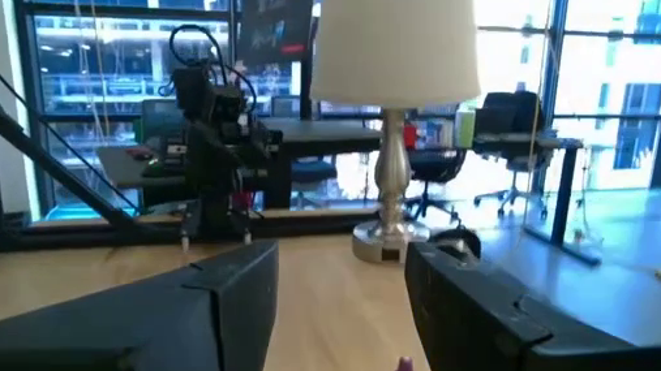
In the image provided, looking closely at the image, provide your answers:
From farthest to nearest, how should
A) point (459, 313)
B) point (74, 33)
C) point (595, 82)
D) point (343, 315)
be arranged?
point (595, 82) > point (74, 33) > point (343, 315) > point (459, 313)

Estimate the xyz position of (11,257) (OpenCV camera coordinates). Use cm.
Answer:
(-50.4, 11.3, 63.5)

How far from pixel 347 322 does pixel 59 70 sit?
347.0cm

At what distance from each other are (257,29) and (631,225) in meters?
3.46

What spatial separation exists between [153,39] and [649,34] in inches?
174.76

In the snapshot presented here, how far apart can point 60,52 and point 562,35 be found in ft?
13.63

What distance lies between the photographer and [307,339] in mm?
453

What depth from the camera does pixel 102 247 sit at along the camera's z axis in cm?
68.5

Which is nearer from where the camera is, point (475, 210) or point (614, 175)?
point (475, 210)

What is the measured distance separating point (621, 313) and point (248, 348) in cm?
260.3

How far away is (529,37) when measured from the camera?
3.77 meters

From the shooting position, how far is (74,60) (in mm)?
3088

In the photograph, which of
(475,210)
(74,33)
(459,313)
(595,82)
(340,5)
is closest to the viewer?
(459,313)

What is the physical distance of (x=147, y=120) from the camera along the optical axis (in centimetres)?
303.9

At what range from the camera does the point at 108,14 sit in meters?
3.08

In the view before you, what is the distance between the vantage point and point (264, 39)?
1.34 meters

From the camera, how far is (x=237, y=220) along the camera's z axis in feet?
2.45

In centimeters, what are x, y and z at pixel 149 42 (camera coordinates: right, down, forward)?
(-140.7, -111.3, 320.0)

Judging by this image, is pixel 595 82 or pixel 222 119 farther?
pixel 595 82

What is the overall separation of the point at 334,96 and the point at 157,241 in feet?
1.29

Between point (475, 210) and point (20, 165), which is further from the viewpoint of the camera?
point (475, 210)

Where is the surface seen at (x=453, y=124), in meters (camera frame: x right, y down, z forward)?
(0.764, -0.384, 2.702)

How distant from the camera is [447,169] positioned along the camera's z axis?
9.686 ft
